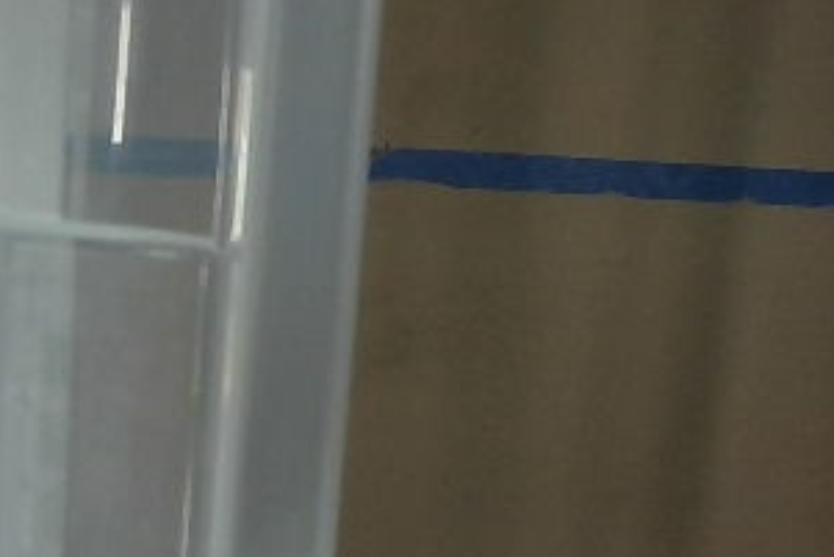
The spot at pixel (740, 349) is 0.000 m above the table.
